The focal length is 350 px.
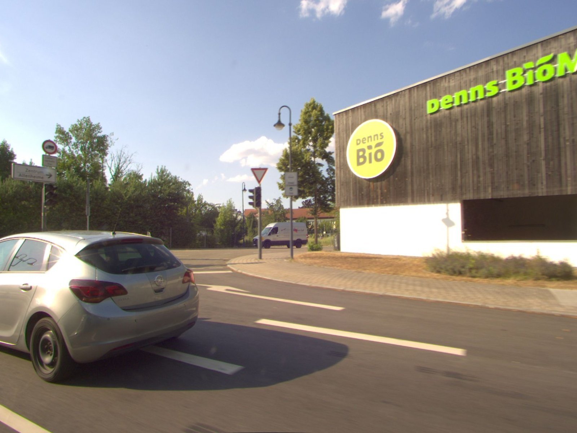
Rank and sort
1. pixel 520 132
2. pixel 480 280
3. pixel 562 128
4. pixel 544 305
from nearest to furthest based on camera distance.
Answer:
pixel 544 305 → pixel 480 280 → pixel 562 128 → pixel 520 132

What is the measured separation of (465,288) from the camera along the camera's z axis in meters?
8.95

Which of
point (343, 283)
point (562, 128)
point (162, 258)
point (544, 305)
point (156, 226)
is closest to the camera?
point (162, 258)

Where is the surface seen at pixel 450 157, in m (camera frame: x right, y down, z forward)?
(7.36, -2.57, 16.64)

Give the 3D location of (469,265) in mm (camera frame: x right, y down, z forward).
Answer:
(5391, 1427, 10943)

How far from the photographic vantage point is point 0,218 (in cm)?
2835

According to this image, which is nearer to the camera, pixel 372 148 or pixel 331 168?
pixel 372 148

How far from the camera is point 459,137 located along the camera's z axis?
1641 cm

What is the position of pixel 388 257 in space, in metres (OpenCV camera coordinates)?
(4.92, 1.95, 17.74)

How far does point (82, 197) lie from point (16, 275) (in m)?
31.7

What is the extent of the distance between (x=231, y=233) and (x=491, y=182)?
26.7m

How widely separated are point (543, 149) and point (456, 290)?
884 centimetres

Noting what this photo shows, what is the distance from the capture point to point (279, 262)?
1500cm

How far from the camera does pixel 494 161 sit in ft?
50.3

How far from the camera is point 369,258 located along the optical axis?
56.5 ft

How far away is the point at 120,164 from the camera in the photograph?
62.0 m

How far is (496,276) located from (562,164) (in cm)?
642

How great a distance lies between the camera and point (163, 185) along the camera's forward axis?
34.9 meters

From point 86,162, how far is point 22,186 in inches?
1006

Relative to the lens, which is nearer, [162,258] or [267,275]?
[162,258]

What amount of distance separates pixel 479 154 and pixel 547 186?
275 cm

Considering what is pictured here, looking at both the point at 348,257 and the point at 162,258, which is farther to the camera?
the point at 348,257

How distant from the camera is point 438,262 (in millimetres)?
11613
